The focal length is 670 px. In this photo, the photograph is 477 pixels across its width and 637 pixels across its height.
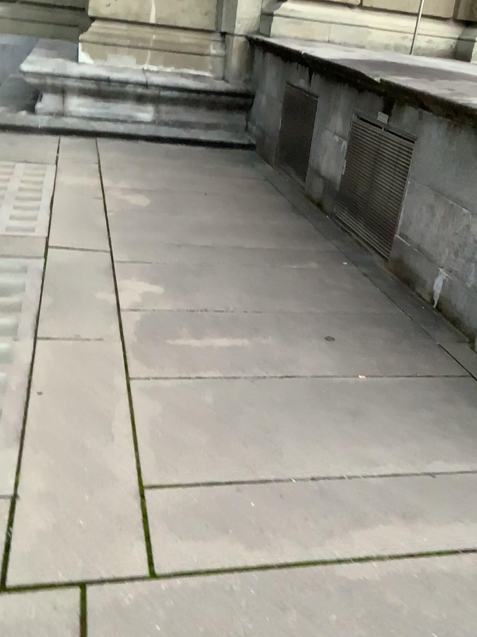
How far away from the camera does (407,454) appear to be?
261 cm

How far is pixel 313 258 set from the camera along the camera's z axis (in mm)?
4807

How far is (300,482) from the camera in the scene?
93.5 inches

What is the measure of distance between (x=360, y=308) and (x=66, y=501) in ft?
7.61

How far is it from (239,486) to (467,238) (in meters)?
2.22

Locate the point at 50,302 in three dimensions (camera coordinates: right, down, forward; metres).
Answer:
(-0.98, -0.08, 3.54)

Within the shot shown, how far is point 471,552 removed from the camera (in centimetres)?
212

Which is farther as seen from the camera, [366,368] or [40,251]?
[40,251]

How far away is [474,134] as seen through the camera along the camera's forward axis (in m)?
3.72

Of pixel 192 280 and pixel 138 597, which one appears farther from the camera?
pixel 192 280

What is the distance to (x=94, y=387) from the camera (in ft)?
9.18

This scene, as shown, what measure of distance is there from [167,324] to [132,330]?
0.20 metres

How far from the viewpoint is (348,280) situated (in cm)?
444

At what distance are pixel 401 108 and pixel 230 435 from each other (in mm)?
2937

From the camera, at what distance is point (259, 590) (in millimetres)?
1890

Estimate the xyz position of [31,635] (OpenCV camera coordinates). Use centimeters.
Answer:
(-52, 79, 168)

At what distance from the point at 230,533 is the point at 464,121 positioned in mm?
2718

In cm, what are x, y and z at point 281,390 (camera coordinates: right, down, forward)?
(19, 32, 294)

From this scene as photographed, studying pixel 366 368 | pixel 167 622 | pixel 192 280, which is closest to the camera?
pixel 167 622

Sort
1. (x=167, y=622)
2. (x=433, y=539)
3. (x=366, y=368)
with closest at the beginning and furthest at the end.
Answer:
(x=167, y=622) → (x=433, y=539) → (x=366, y=368)

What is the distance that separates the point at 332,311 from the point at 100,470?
1941 mm

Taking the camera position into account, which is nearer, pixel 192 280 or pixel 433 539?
pixel 433 539

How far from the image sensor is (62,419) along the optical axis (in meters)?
2.56
